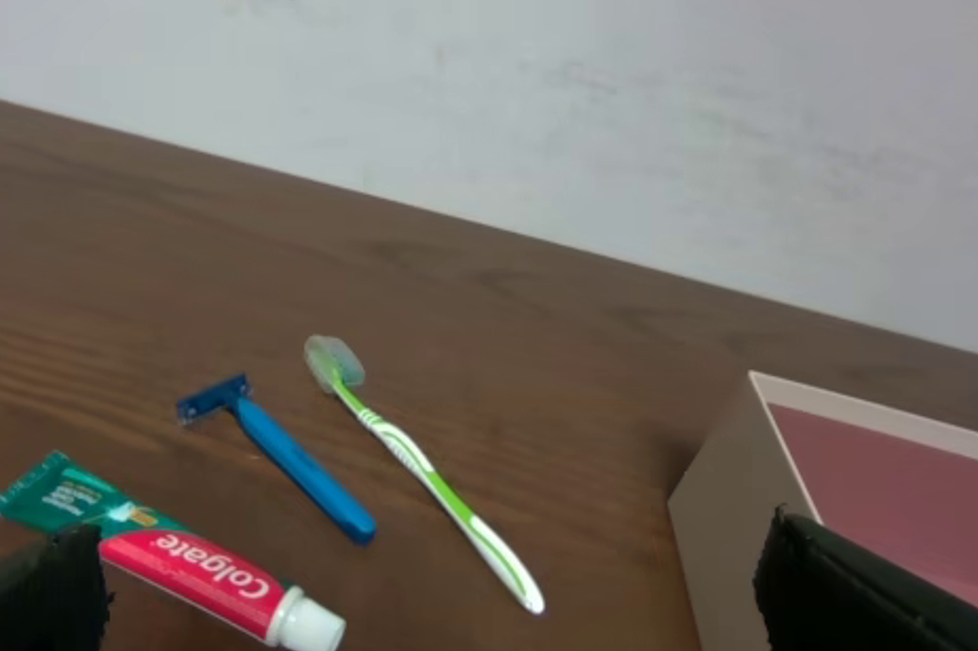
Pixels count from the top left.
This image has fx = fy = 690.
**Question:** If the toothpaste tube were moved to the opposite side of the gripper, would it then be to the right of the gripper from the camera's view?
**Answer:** Yes.

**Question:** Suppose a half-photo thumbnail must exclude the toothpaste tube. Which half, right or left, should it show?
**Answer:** Right.

